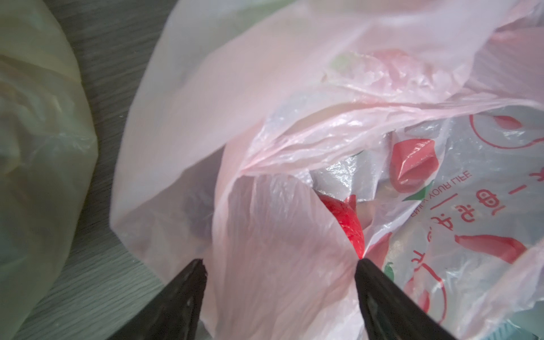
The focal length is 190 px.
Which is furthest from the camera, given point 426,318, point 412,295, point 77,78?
point 412,295

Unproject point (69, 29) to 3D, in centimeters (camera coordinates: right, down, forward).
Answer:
(-13.0, -8.0, 12.0)

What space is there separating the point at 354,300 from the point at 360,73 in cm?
9.9

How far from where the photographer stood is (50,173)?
0.363 ft

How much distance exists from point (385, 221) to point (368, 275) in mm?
98

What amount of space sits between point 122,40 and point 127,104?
39 mm

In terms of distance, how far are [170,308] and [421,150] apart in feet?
0.634

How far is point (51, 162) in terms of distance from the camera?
11.0 cm

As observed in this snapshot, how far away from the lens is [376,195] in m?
0.166

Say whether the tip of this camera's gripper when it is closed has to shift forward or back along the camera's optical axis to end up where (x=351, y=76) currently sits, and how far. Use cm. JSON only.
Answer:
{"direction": "back", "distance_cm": 2.9}

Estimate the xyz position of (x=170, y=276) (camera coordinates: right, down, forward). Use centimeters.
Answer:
(-7.3, 7.3, 13.2)

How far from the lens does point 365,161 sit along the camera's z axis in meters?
0.153

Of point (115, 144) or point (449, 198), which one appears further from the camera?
point (449, 198)

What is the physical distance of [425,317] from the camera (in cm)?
6.0

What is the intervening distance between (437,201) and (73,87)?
0.276 m

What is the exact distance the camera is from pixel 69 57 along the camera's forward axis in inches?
4.38

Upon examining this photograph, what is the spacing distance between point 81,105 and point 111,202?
2.40 inches

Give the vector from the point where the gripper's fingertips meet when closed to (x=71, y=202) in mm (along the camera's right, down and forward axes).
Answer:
(-129, -28, 24)

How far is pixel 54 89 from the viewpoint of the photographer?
101 mm

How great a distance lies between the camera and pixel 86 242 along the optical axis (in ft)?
0.433

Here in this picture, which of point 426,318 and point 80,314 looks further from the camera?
point 80,314

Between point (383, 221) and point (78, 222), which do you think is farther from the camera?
point (383, 221)

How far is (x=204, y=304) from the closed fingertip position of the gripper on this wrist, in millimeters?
41

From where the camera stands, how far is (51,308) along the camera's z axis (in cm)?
13.0

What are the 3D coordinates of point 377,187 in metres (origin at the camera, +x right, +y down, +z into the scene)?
(0.089, 0.018, 0.165)

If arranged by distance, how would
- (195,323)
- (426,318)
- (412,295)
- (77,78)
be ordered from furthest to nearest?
(412,295) → (77,78) → (195,323) → (426,318)

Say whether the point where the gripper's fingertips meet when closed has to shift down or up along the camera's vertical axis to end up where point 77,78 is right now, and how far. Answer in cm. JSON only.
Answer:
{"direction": "up", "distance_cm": 10.0}
